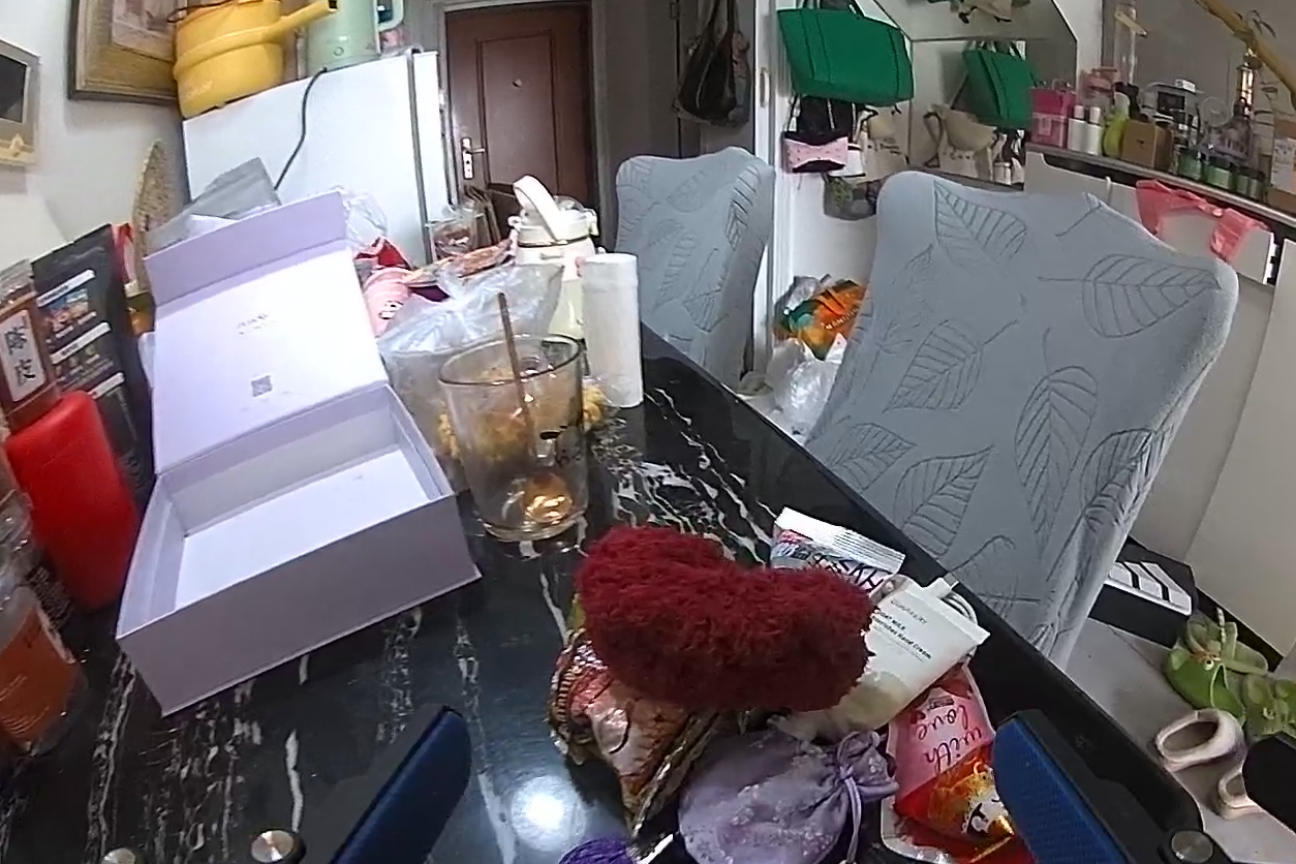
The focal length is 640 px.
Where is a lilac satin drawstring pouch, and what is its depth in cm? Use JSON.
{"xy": [780, 809], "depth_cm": 20.0}
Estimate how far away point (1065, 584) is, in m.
0.498
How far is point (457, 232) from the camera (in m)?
0.844
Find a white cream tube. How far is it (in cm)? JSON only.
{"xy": [909, 654], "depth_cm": 26.4}
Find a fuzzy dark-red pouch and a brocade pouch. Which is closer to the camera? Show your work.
Fuzzy dark-red pouch: at (718, 618), depth ≈ 19.1 cm
Brocade pouch: at (625, 732), depth ≈ 21.6 cm
Depths: 19.1 < 21.6
Closer to the camera: fuzzy dark-red pouch
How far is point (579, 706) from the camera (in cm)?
22.4
